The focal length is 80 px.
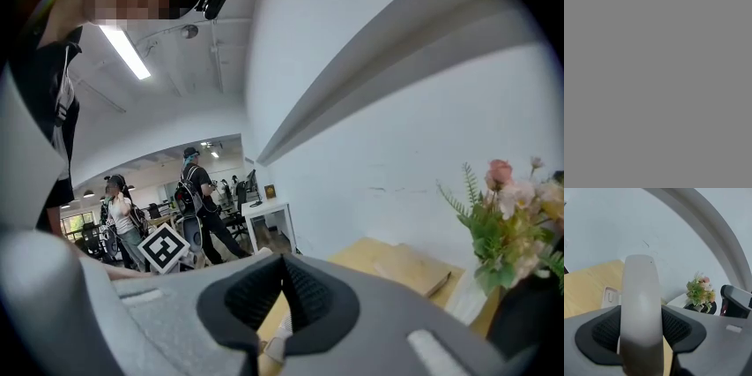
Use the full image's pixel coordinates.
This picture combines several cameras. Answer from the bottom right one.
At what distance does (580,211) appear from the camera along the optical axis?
412 millimetres

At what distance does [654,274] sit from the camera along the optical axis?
4.22 inches

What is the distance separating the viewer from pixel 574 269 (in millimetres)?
646

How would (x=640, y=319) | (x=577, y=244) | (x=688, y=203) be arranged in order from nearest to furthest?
(x=640, y=319) → (x=688, y=203) → (x=577, y=244)

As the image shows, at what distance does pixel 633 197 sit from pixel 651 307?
2.714 ft

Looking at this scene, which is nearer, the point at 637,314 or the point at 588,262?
the point at 637,314

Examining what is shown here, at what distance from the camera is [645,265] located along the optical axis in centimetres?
10.7

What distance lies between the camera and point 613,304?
9.56 inches

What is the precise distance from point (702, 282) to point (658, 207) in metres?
0.63

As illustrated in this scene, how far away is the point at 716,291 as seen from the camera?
777 mm

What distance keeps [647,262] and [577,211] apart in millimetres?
1152

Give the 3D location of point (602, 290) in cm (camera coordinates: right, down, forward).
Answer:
(-23.9, 4.8, 30.9)

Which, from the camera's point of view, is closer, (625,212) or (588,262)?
(625,212)

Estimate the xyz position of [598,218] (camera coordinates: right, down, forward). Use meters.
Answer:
(-0.535, -0.576, 0.476)

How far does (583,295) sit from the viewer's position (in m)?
0.22

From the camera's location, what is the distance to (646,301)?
0.09 meters

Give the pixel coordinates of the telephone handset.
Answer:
(640,313)

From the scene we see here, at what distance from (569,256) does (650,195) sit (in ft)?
3.72
